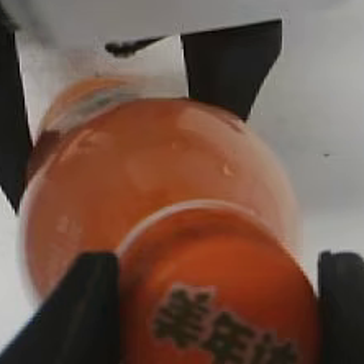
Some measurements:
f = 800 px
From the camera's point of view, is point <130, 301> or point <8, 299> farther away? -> point <8, 299>
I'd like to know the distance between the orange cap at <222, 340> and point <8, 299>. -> 25.9cm
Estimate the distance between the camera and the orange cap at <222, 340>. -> 10.8cm
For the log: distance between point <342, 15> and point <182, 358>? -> 27.6cm
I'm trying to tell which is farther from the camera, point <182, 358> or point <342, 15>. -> point <342, 15>
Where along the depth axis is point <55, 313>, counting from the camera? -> 9.9cm
